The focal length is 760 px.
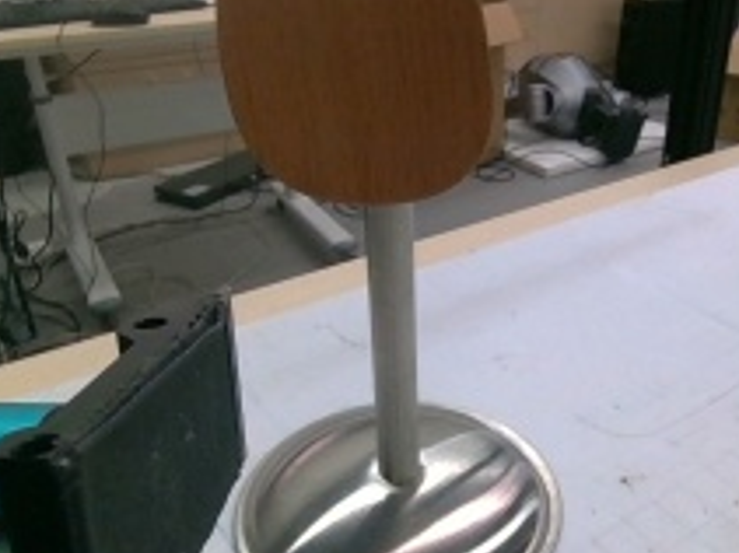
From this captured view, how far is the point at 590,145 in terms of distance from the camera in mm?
2643

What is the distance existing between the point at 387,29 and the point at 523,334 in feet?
1.026

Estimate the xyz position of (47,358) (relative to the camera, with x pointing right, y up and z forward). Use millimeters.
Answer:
(-196, -51, 495)

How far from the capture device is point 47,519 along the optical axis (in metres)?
0.066

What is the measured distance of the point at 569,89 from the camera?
2.648m

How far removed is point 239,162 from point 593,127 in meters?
1.218

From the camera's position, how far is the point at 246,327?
0.508 metres

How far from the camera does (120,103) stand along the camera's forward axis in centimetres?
196.6

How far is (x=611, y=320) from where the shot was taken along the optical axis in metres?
0.484

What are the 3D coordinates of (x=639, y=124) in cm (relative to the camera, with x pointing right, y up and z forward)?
(93.0, 52.5, 253.6)

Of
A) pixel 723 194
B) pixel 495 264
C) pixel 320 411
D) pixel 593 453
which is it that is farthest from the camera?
pixel 723 194

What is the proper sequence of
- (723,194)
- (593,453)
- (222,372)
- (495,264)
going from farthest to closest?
(723,194) → (495,264) → (593,453) → (222,372)

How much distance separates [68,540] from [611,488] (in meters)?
0.327

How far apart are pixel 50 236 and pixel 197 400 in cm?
222.2

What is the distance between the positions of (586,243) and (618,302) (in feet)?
0.309

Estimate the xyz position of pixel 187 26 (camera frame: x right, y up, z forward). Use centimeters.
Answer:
(-34.1, 47.8, 152.3)

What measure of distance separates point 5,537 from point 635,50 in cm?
355.4

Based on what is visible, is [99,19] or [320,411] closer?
[320,411]

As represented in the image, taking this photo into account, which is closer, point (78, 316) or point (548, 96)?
point (78, 316)

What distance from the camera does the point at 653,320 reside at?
48.0 centimetres

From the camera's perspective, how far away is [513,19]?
2.383 meters

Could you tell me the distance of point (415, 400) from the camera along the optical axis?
325 millimetres

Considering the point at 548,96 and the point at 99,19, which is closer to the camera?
the point at 99,19
